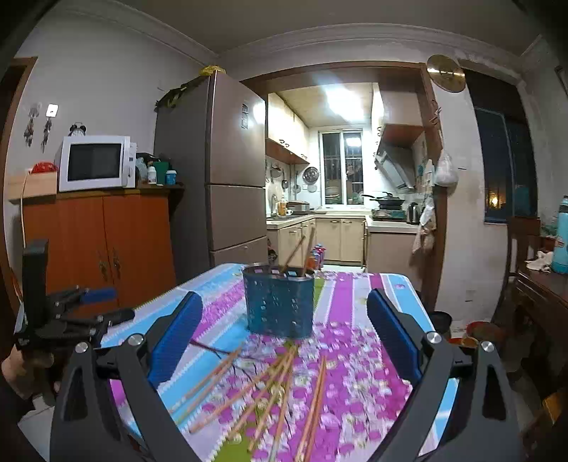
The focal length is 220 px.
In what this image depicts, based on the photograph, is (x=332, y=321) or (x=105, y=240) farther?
(x=105, y=240)

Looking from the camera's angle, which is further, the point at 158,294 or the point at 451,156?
the point at 451,156

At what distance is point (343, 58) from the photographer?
1286mm

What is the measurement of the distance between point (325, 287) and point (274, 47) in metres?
1.961

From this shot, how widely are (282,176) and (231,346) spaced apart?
324.9cm

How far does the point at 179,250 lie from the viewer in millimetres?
1215

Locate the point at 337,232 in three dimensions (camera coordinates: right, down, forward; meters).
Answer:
(0.800, 0.028, 3.216)

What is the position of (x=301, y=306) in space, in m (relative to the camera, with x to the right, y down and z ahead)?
(0.033, 0.143, 0.396)

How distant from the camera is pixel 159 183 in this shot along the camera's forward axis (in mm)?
996

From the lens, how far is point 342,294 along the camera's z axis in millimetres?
609

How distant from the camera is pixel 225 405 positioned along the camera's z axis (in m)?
0.231

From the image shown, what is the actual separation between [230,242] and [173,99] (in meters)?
1.029

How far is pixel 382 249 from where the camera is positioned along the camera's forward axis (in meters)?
1.658

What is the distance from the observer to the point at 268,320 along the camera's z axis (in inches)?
16.53

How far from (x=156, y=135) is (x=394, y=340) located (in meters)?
1.688

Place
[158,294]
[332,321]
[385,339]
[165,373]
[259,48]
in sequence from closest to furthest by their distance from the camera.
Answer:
[165,373]
[385,339]
[332,321]
[158,294]
[259,48]

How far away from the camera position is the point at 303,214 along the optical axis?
323.1 cm

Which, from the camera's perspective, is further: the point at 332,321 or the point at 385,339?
the point at 332,321

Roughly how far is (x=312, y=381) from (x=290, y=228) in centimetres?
198.2

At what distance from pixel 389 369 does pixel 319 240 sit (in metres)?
3.069

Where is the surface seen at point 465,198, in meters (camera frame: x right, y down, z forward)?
(1.275, -0.237, 1.130)

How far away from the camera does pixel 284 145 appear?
8.074ft

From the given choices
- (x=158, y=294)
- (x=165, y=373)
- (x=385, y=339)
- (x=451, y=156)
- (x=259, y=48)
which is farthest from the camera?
(x=259, y=48)
